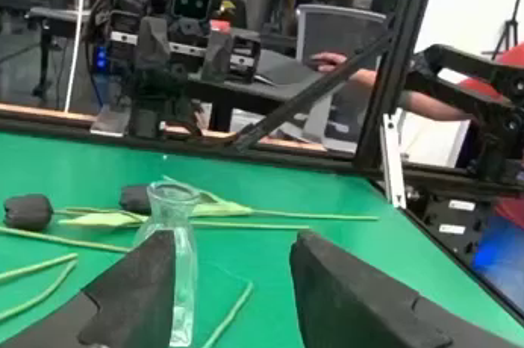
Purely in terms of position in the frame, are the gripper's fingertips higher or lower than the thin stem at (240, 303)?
Higher.
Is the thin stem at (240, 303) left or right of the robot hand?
Right.
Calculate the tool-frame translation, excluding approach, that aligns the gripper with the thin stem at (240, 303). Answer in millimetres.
Right by 28mm and down by 184mm.
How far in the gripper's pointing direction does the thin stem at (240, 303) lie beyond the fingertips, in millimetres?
Roughly 239mm.
